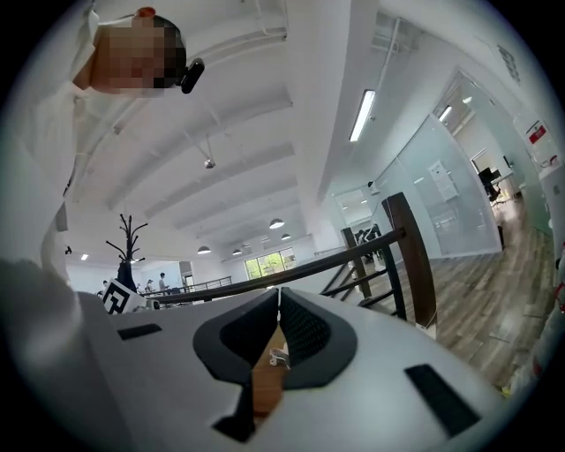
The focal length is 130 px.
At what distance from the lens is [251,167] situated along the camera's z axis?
3.336 m

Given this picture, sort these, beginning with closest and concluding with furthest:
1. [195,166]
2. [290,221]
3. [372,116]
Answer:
[372,116] → [195,166] → [290,221]

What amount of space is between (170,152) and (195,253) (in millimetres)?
4614

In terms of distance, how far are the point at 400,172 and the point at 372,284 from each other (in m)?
2.543

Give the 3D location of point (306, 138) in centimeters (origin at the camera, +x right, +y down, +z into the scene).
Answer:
(40.3, -148.4, 204.5)

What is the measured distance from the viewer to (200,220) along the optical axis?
15.073 ft

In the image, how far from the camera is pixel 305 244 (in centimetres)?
626.9

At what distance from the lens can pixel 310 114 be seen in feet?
4.945

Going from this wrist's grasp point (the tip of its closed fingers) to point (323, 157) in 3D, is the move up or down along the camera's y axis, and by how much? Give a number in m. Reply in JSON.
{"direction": "up", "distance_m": 0.992}

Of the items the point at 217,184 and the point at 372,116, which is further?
the point at 217,184

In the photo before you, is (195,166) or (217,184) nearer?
(195,166)

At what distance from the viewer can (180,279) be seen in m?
4.964

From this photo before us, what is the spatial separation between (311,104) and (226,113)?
4.960 ft

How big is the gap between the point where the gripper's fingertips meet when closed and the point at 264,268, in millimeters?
6295

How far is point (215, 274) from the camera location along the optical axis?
19.322 feet

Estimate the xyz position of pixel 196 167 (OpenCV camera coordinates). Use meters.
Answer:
(-2.126, -1.405, 2.796)

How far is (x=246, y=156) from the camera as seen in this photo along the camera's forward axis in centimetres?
310.5

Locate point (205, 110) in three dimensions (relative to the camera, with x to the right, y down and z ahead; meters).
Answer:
(-1.325, -1.936, 1.667)

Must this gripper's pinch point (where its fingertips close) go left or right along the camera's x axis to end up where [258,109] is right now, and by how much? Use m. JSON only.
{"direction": "left", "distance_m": 0.440}

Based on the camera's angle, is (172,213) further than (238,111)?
Yes

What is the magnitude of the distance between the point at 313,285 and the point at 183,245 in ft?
18.117

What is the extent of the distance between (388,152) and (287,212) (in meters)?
4.483

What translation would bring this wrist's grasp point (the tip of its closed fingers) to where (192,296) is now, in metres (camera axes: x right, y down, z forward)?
(-0.729, 0.526, 0.775)

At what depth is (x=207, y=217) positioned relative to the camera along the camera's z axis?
15.064 feet

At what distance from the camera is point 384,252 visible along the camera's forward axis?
83.2 cm

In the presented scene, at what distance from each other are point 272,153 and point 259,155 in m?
0.329

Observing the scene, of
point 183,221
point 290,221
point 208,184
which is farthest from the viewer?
point 290,221
